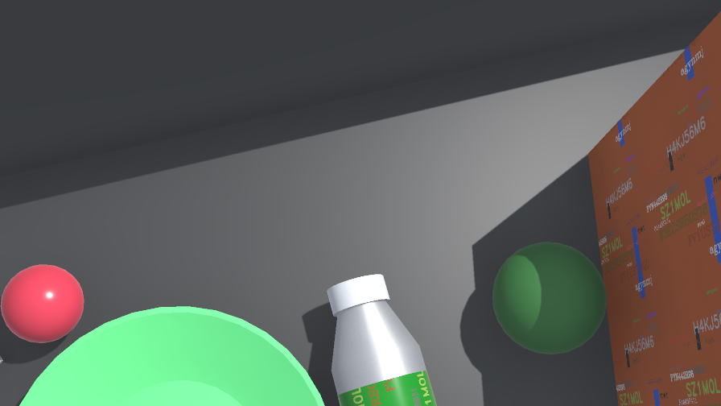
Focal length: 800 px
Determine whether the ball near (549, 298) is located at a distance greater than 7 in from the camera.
Yes
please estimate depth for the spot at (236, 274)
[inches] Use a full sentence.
The spot at (236, 274) is at a depth of 17.0 in.
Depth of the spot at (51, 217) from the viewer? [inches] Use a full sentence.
The spot at (51, 217) appears at a camera distance of 17.2 in.
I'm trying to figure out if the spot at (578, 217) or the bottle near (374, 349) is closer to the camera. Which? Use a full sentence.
Of the spot at (578, 217) and the bottle near (374, 349), the one in front from the camera's view is the bottle near (374, 349).
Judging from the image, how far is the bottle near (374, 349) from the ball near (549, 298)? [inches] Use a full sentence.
The ball near (549, 298) lies at a distance from the bottle near (374, 349) of about 3.4 in.
